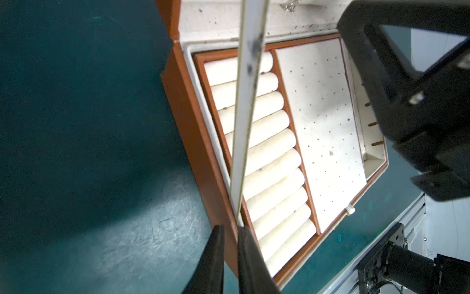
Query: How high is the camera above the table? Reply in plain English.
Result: The lens's height over the table is 14.7 cm.
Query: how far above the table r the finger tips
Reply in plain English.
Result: The tool tip's height over the table is 6.4 cm.
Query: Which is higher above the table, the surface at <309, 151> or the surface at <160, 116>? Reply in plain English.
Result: The one that's higher is the surface at <309, 151>.
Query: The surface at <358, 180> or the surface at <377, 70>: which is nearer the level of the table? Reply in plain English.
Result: The one that's lower is the surface at <358, 180>.
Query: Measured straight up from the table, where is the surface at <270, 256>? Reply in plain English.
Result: Relative to the table, the height of the surface at <270, 256> is 5.8 cm.
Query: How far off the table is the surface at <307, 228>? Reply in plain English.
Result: The surface at <307, 228> is 5.8 cm above the table.
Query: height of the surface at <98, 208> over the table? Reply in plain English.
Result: The surface at <98, 208> is 0.0 cm above the table.
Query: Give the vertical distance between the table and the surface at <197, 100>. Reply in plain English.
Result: Measured up from the table, the surface at <197, 100> is at 5.8 cm.
